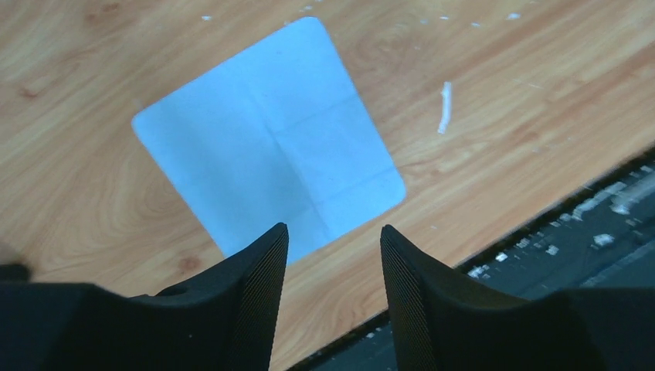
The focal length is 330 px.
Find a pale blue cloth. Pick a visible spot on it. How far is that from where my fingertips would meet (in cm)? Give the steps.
Where the fingertips would meet: at (331, 230), depth ≈ 14.9 cm
Pale blue cloth: at (260, 138), depth ≈ 21.9 cm
Ahead = object depth - fingertip depth = 21.9 - 14.9 = 7.0 cm
Right of the fingertips ≈ -4.7 cm
Down from the fingertips ≈ -5.1 cm
Total distance = √(ahead² + right² + down²) = √(7.0² + (-4.7)² + (-5.1)²) = 9.9 cm
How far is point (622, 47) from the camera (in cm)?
23.0
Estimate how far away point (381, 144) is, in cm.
22.8
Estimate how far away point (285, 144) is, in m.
0.221
